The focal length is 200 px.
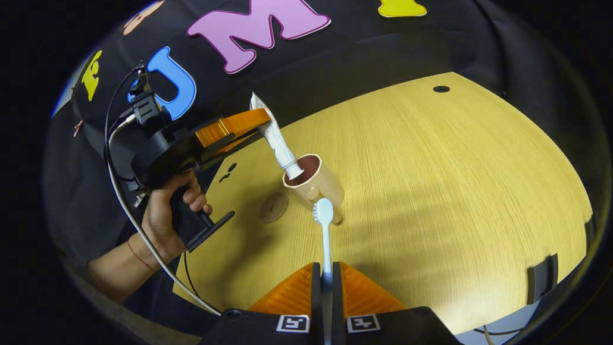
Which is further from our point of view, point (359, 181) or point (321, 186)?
point (359, 181)

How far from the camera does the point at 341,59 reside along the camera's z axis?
1.609 ft

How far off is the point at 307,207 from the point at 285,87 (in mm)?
464

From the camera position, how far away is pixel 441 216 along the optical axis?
0.21 meters

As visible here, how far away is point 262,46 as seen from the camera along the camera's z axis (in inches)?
17.19

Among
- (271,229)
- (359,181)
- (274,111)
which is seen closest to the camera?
(359,181)

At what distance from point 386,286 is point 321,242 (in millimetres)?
140

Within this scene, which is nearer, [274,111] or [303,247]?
[303,247]

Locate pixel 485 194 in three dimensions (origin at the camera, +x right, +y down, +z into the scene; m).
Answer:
(0.257, 0.031, 0.184)

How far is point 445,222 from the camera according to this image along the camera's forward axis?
20.2cm

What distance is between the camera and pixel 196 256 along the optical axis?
0.48 meters

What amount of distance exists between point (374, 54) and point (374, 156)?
1.319 ft

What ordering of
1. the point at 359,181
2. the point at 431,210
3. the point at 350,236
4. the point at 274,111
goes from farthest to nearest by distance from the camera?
the point at 274,111 > the point at 359,181 > the point at 350,236 > the point at 431,210

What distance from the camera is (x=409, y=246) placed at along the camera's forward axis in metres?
0.21

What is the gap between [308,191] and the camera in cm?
28.6

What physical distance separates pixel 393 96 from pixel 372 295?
60.1 centimetres

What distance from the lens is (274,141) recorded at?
0.28 meters

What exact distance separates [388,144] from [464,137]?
165 millimetres

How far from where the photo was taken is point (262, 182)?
0.55m

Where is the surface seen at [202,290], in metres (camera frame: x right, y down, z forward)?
(-0.297, 0.355, 0.368)

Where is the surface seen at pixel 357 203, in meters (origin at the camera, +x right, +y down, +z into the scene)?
(0.087, 0.061, 0.318)

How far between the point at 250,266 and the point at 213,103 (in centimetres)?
61.7

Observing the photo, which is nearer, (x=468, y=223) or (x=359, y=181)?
(x=468, y=223)
